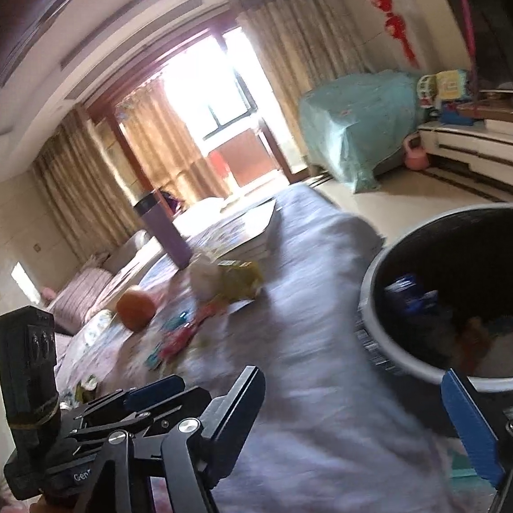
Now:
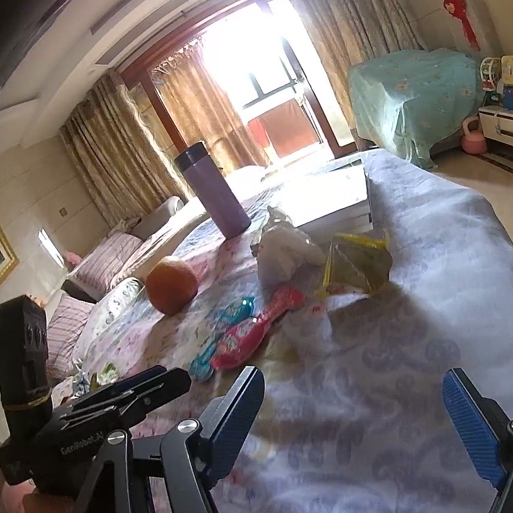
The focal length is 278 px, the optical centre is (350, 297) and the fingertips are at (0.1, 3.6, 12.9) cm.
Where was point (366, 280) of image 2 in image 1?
[249, 292]
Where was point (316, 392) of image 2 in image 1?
[213, 361]
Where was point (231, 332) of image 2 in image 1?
[170, 334]
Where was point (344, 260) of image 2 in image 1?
[233, 280]
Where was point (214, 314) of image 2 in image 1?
[165, 327]
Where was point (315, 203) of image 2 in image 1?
[231, 238]
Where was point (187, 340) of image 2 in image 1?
[146, 346]
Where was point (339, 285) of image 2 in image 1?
[234, 296]
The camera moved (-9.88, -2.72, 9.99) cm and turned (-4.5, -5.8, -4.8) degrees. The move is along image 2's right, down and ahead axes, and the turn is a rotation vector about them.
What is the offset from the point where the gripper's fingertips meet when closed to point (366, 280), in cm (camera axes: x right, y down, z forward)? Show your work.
In image 1: (249, 292)
Lens distortion: too large to triangulate
Depth by eye ≈ 19.9 cm
Right of the camera = (x - centre x) × depth / focal length = (366 - 350) × 19.9 / 278 = 1.1 cm
Down from the camera = (y - centre y) × depth / focal length = (280 - 297) × 19.9 / 278 = -1.2 cm
From the fingertips = (right, down, depth) - fingertips = (1.1, -1.2, 19.9) - (0.1, 3.6, 12.9) = (1.0, -4.8, 7.0) cm
Between the fingers? no
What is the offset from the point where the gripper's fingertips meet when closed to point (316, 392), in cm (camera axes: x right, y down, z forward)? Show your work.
In image 1: (213, 361)
Lens distortion: too large to triangulate
Depth by eye ≈ 17.5 cm
Right of the camera ≈ -2.3 cm
Down from the camera ≈ 6.2 cm
From the fingertips = (right, down, depth) - fingertips = (-2.3, 6.2, 17.5) - (0.1, 3.6, 12.9) = (-2.4, 2.6, 4.6) cm
Between the fingers? no
